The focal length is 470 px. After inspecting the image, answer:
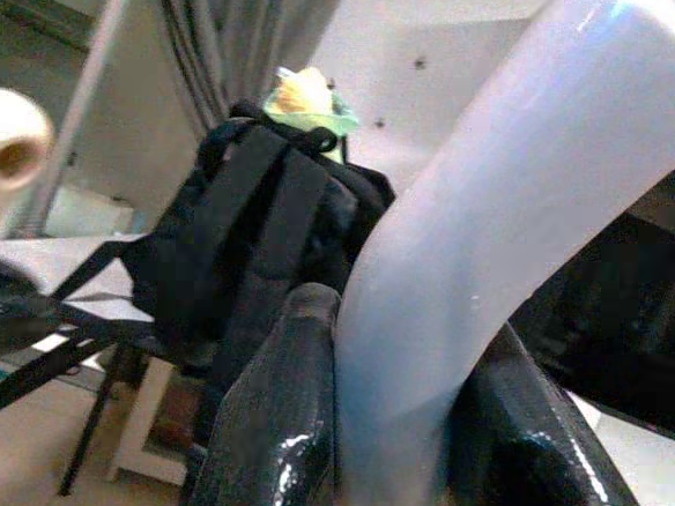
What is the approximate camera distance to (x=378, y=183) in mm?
569

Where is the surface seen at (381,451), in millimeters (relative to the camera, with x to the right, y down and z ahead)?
(6, 28, 66)

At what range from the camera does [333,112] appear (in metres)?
0.50

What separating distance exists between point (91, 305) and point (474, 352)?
0.56 meters

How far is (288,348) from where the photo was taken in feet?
0.21

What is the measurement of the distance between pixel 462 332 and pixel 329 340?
20 millimetres

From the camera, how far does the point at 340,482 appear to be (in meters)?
0.07

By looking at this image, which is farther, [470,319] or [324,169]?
[324,169]

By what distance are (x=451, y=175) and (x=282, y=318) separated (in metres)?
0.03

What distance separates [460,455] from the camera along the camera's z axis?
6.6 cm

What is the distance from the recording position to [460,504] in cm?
6.7

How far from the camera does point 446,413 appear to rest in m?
0.07

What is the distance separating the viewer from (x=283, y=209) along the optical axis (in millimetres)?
450

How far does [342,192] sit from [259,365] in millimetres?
431

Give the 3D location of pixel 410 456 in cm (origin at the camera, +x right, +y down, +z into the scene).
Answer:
(1.1, 2.9, 6.7)

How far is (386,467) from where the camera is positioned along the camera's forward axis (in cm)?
6.7

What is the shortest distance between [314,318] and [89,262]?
0.54 metres

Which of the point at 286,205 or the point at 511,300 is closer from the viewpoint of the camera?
the point at 511,300

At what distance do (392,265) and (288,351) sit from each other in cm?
1.9

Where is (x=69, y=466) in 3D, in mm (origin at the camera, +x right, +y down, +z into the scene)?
(-626, 499, 1083)
